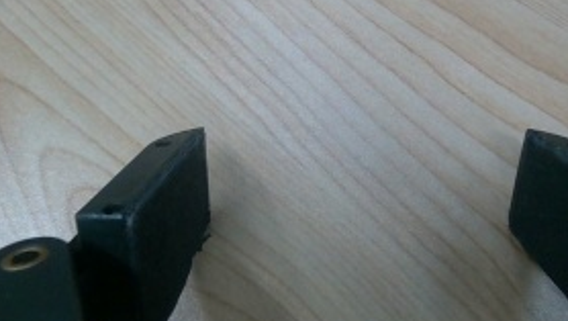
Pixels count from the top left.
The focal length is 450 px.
Input: How far into the scene is point (362, 244), counting from the camera? No need to be exact. Don't use digits.
Output: ten centimetres
Input: depth from camera for point (368, 15)
No need to be exact. Don't use digits.
Output: thirteen centimetres
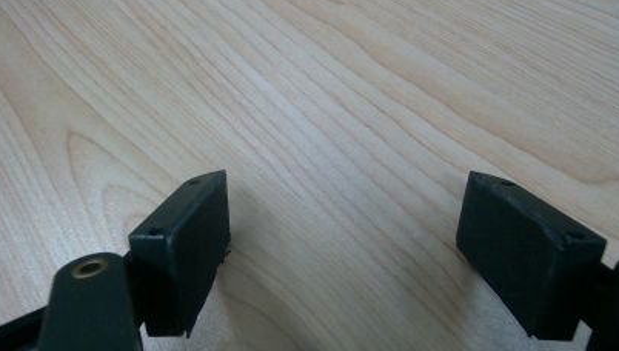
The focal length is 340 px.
Input: How far into the scene is point (490, 199), counting from the camera? No need to be exact. Don't use digits.
Output: eight centimetres
Input: depth from camera for point (516, 31)
No need to be exact. Don't use digits.
Output: fifteen centimetres
